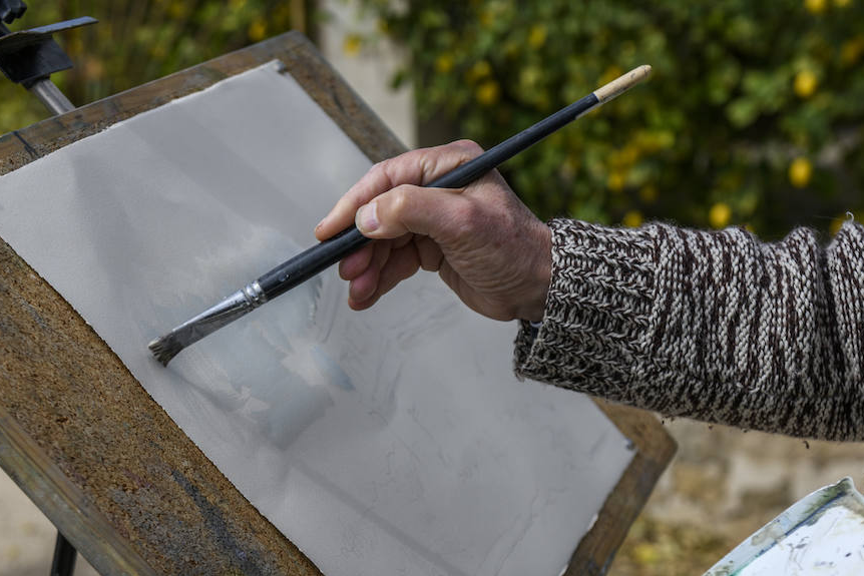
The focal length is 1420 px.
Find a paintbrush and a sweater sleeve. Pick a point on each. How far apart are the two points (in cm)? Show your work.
Paintbrush: pixel (355, 239), depth ≈ 71.5 cm
Sweater sleeve: pixel (717, 325), depth ≈ 73.0 cm
Offset across the image ≈ 19.1 cm
Depth offset = 73.0 − 71.5 = 1.5 cm
Distance = √(offset across the image² + depth offset²) = √(19.1² + 1.5²) = 19.2 cm
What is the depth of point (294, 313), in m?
0.780
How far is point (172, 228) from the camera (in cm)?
74.9
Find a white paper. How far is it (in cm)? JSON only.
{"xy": [318, 373], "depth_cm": 77.3}
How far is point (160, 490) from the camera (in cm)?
67.0
